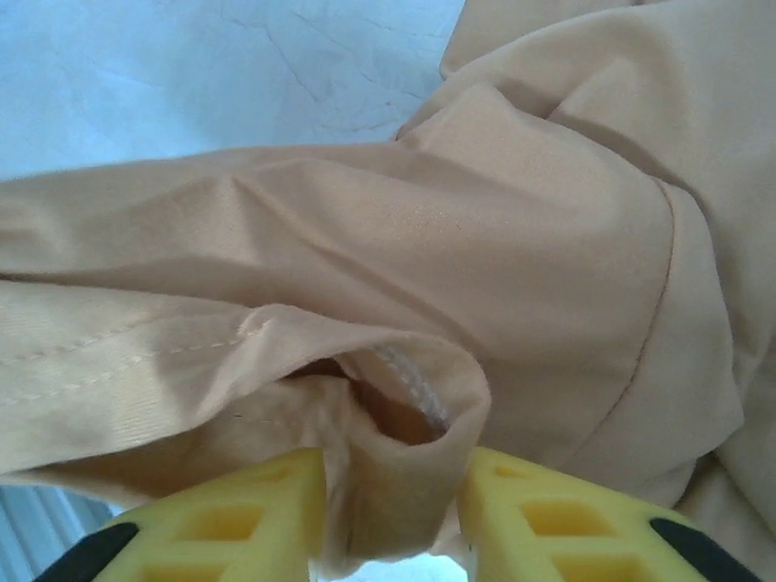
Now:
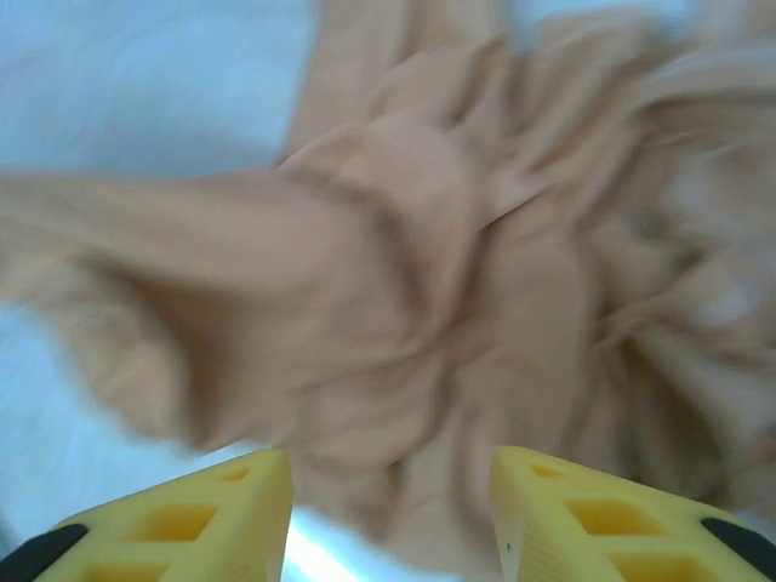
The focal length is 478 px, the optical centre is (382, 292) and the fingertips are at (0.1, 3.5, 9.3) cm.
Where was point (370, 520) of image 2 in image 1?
out of view
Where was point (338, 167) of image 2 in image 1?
[581, 85]
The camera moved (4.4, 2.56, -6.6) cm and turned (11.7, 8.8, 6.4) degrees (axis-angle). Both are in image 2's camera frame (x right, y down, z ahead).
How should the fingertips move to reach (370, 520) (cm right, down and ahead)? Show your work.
Match in image 1: out of view, so can't triangulate
Estimated depth ≈ 18.9 cm
Right of the camera = (x - centre x) · depth / focal length = (370 - 382) · 18.9 / 478 = -0.5 cm
Down from the camera = (y - centre y) · depth / focal length = (520 - 292) · 18.9 / 478 = 9.0 cm
Offset = (right, down, depth) - fingertips = (-0.5, 9.0, 18.9) - (0.1, 3.5, 9.3) = (-0.6, 5.5, 9.6) cm
Would the fingertips close on that exact spot? no
